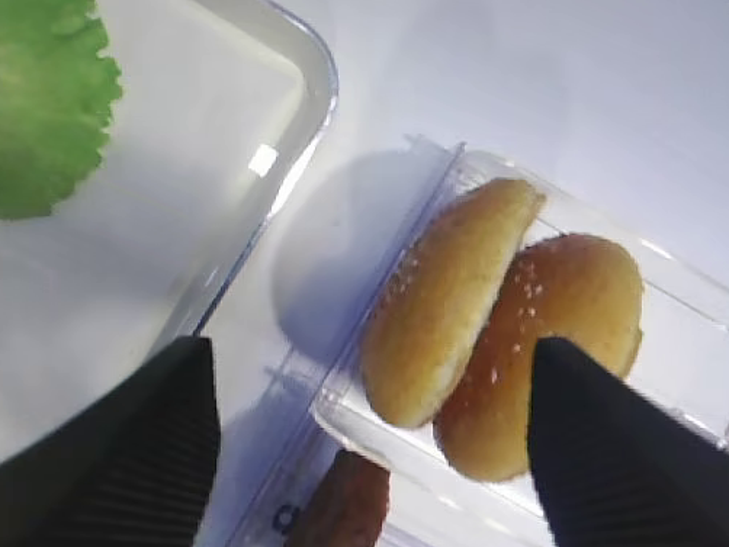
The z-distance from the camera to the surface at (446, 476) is 306 millimeters.
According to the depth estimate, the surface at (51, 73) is 278 millimeters from the camera.
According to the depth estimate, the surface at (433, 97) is 296 millimeters from the camera.
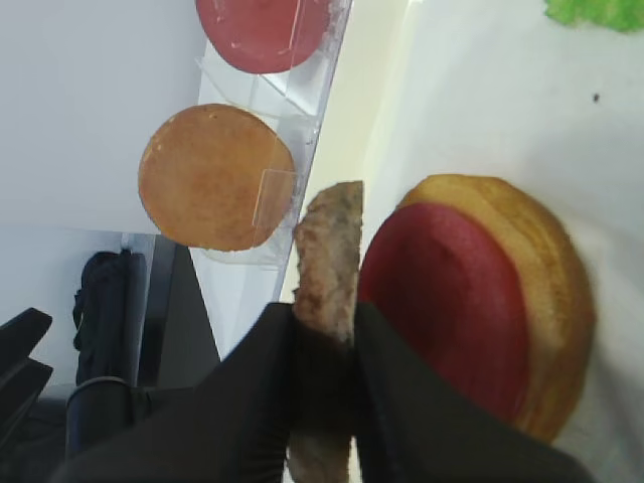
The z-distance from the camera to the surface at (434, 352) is 153 millimeters.
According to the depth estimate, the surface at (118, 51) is 681 millimeters from the camera.
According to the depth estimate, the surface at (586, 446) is 131 millimeters from the camera.
